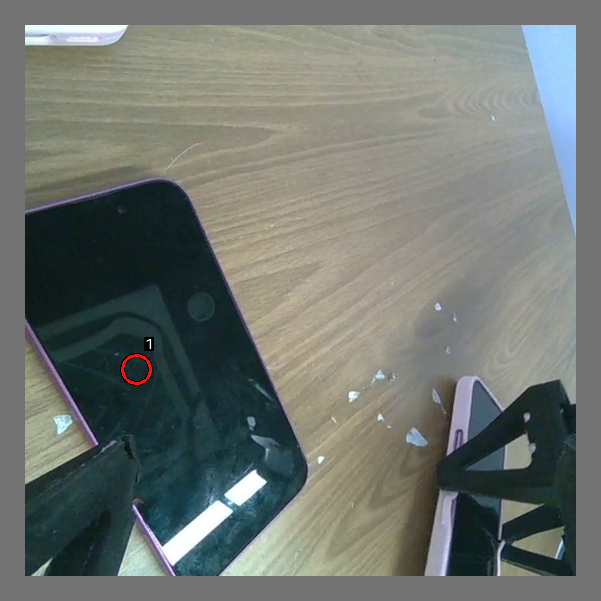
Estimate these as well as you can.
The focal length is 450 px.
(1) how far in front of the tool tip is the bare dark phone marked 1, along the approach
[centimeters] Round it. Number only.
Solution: 6
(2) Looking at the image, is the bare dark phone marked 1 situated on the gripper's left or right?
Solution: left
